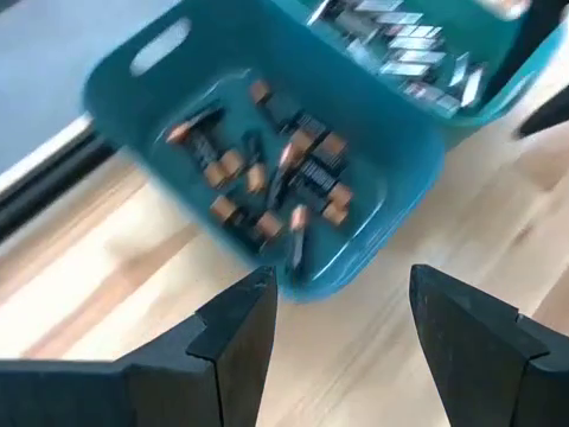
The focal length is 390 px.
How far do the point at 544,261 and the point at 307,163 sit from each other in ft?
0.664

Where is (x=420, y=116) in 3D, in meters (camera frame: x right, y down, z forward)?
(0.085, -0.060, 0.233)

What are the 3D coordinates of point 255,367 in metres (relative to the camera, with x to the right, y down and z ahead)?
(-0.006, 0.032, 0.081)

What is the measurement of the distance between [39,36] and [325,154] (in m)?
1.528

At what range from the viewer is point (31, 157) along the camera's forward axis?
305mm

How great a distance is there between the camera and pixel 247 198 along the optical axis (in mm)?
291

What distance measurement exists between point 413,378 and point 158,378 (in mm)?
262

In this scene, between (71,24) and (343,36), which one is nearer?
(343,36)

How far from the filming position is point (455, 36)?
1.076ft

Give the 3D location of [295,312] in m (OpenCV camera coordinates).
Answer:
(0.009, 0.071, 0.276)

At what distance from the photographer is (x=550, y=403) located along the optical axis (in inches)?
2.01

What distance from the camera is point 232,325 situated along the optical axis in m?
0.070

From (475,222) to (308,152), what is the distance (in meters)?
0.145

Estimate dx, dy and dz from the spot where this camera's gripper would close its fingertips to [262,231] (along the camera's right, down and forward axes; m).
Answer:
(-0.034, -0.007, 0.173)

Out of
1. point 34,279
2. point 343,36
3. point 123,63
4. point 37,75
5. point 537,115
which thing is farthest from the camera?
point 37,75

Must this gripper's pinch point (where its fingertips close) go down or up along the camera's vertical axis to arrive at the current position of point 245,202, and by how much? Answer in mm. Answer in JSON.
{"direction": "up", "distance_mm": 28}

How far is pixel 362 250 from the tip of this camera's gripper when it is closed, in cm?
17.0

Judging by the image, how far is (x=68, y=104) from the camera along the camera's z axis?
131.7 centimetres

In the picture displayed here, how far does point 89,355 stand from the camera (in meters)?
0.268

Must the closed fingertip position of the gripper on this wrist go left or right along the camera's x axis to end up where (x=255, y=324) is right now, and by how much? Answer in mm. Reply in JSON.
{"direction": "left", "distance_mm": 24}

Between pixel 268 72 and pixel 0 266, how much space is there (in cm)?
24.4

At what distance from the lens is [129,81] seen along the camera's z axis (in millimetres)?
267

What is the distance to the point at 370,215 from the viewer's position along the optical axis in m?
0.290

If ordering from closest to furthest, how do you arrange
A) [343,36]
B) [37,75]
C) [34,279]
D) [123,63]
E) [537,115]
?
[537,115] < [123,63] < [34,279] < [343,36] < [37,75]

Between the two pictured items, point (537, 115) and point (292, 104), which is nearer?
point (537, 115)

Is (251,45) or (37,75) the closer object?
(251,45)

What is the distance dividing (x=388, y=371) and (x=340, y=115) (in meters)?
0.187
